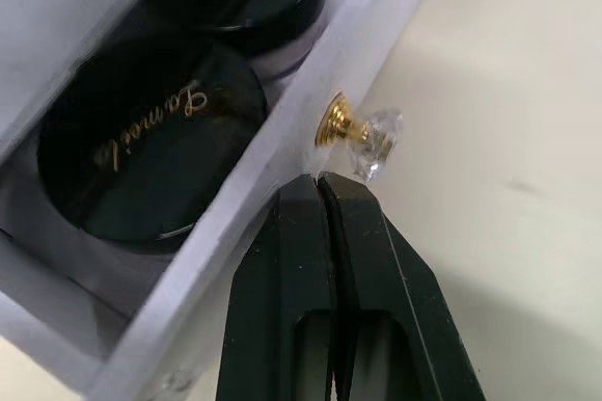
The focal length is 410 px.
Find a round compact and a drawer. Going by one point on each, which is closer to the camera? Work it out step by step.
Round compact: at (158, 116), depth ≈ 9.0 cm
Drawer: at (144, 355), depth ≈ 6.2 cm
Depths: 6.2 < 9.0
Closer: drawer
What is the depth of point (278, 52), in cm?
11.2
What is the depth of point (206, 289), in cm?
7.1
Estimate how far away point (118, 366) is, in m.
0.06
